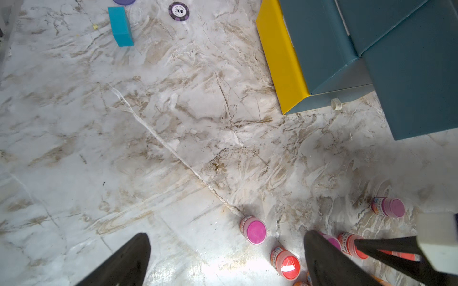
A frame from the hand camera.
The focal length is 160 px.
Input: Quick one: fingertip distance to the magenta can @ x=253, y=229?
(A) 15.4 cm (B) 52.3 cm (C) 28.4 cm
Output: A
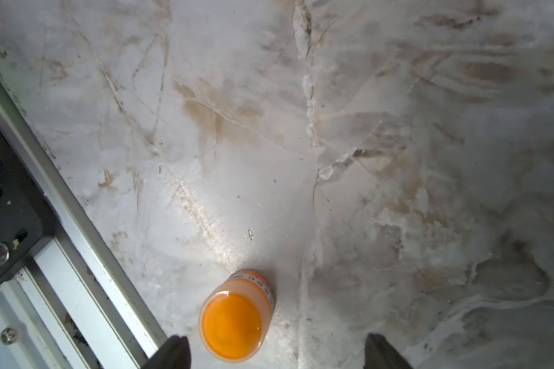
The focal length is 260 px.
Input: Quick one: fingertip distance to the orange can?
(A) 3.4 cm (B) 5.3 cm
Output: A
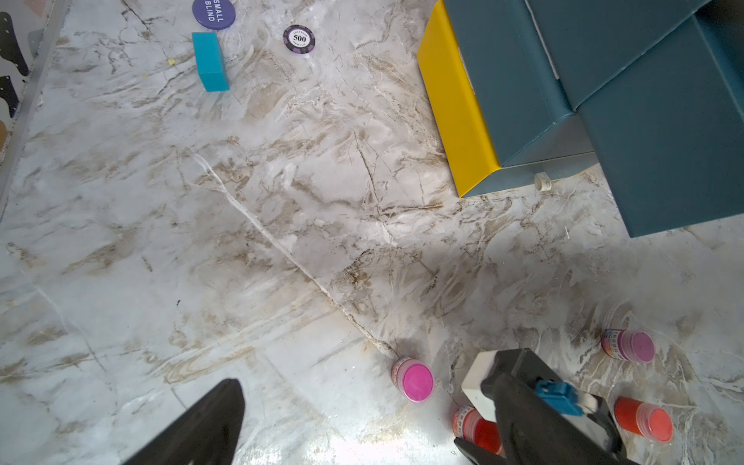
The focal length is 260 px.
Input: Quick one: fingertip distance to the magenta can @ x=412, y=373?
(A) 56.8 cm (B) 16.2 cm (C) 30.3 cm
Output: B
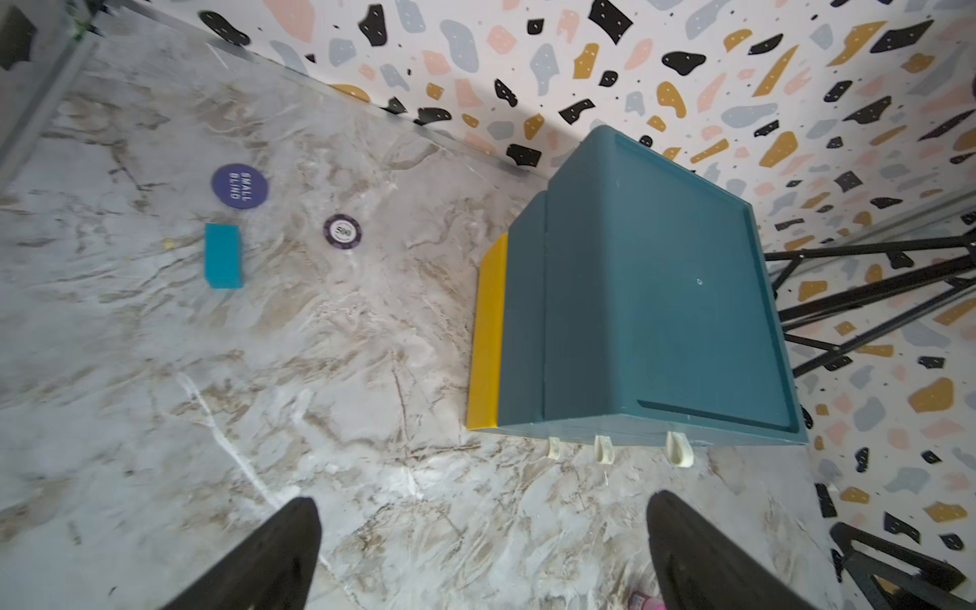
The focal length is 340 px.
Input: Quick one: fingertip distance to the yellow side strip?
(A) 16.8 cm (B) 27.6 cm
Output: B
